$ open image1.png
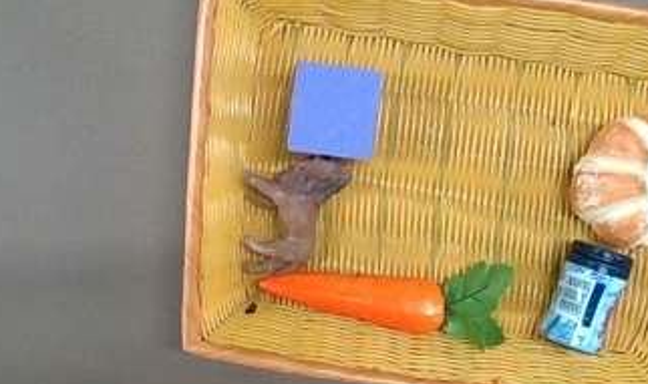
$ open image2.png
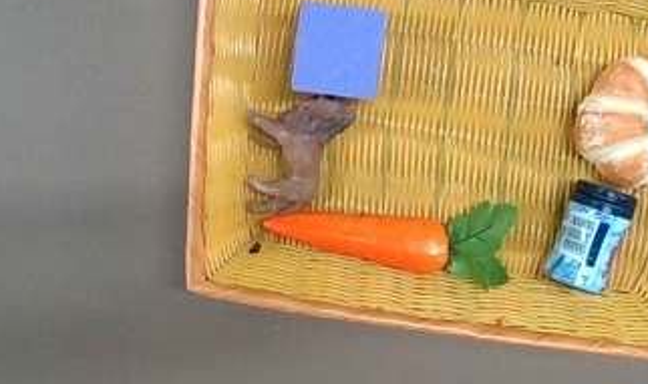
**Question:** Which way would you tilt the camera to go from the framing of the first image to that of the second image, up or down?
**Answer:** down

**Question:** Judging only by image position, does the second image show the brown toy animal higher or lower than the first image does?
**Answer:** higher

